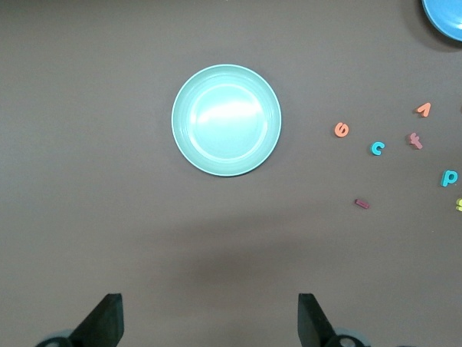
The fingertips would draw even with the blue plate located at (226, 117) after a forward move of 40.1 centimeters.
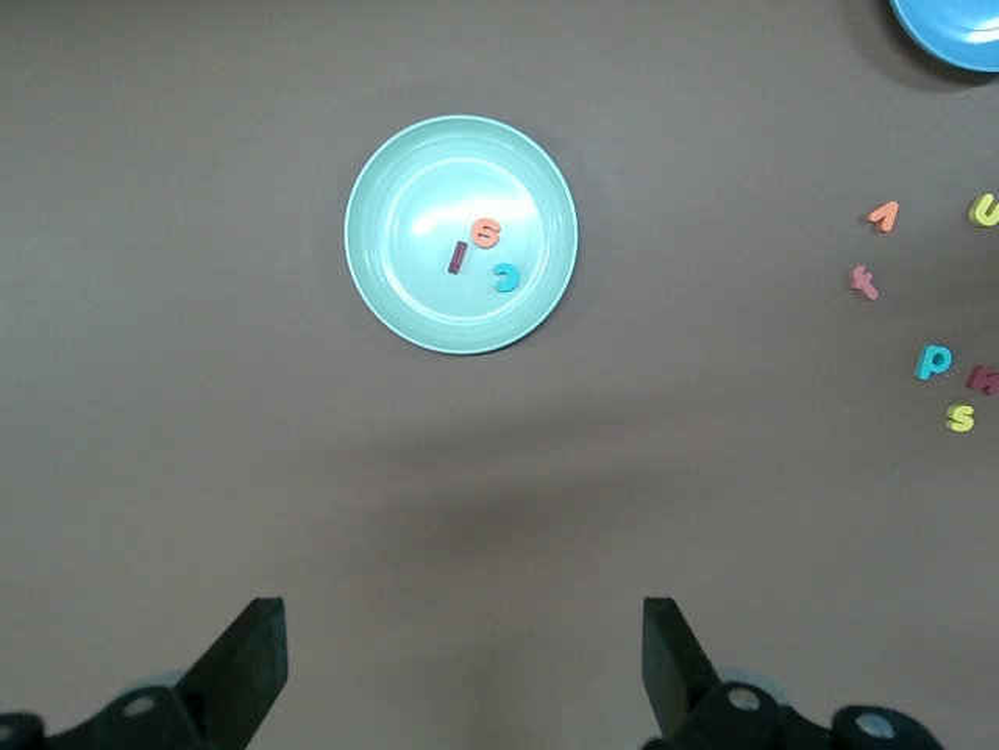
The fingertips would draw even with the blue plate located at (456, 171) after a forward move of 37.4 centimeters.
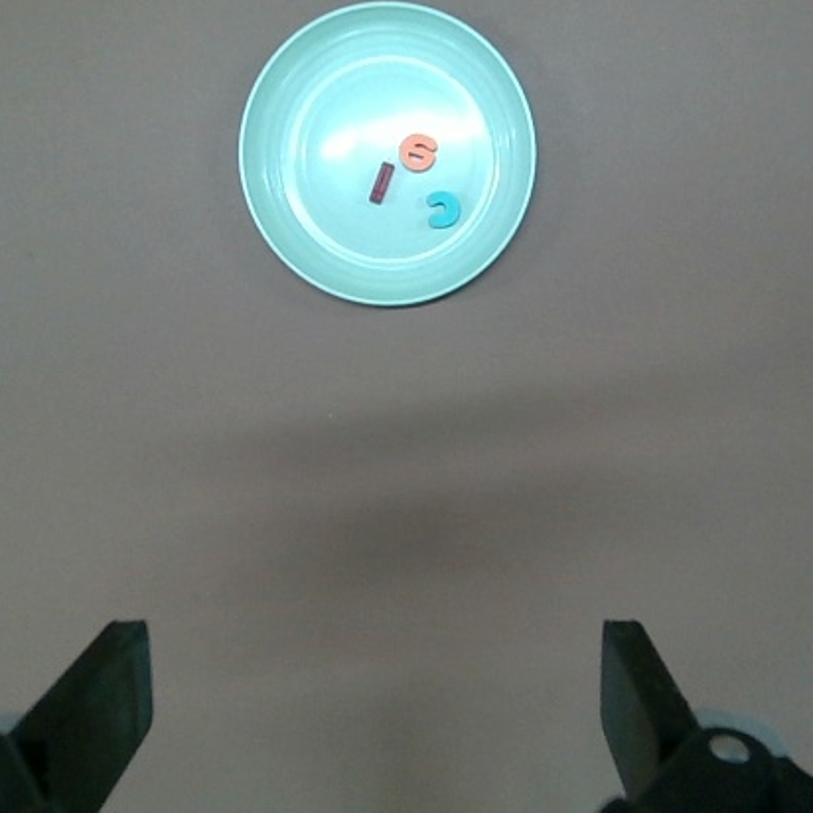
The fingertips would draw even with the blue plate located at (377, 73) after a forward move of 37.1 centimeters.
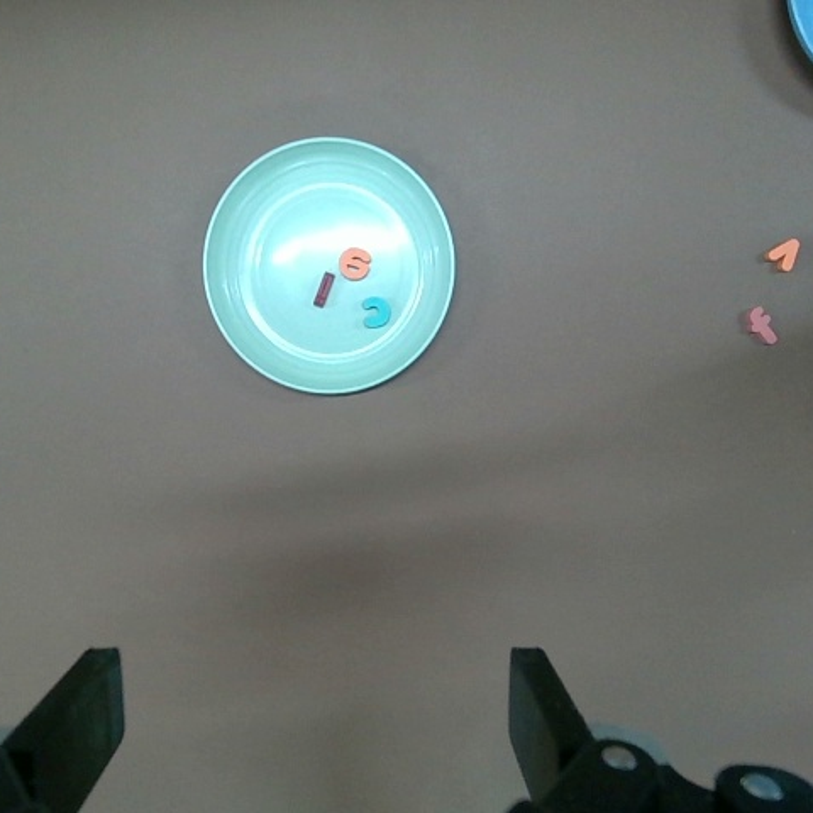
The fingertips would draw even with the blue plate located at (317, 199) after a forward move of 37.7 centimeters.
